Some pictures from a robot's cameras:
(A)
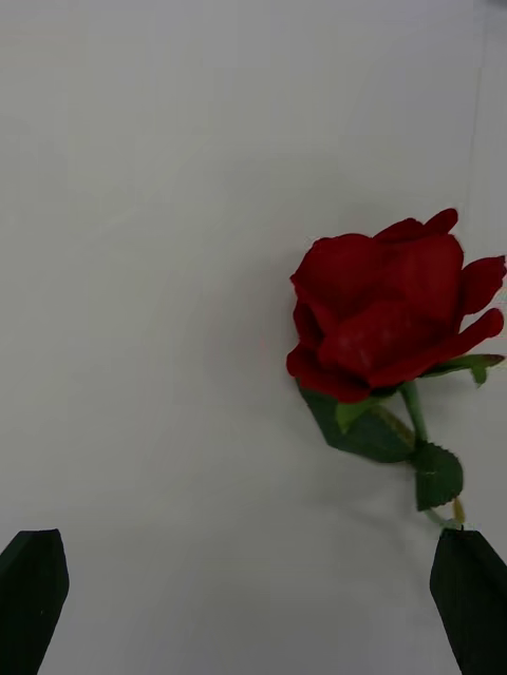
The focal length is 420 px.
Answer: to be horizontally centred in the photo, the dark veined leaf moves left.
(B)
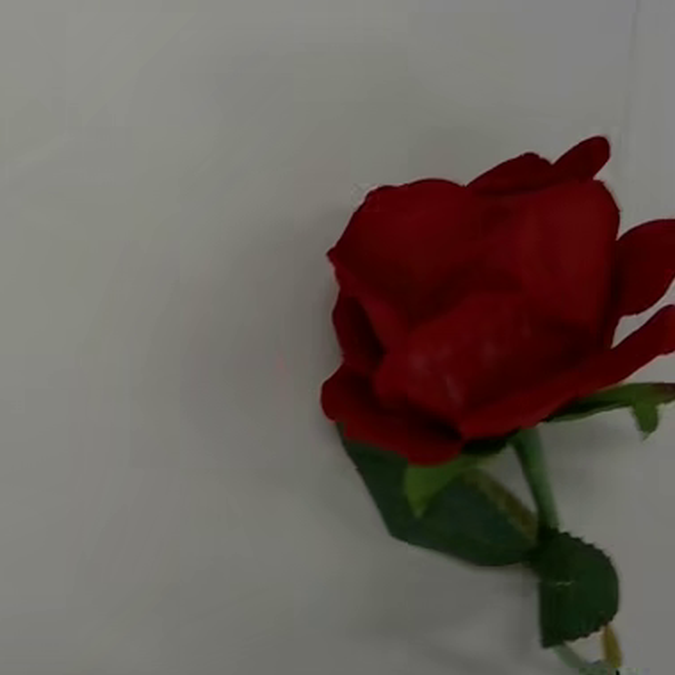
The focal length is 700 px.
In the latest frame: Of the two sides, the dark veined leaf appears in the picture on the right.
